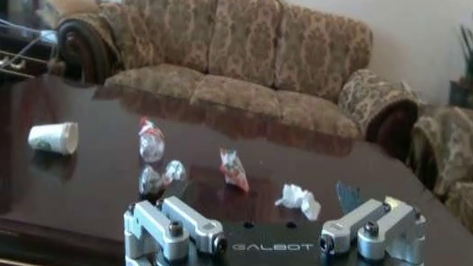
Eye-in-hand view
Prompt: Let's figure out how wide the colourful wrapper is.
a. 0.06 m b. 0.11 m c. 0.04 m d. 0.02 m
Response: a

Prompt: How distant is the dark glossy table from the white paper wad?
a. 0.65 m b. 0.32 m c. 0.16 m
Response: a

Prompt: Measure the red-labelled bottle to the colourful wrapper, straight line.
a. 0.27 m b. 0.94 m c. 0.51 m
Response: a

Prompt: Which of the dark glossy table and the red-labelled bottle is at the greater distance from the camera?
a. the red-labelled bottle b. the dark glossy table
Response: a

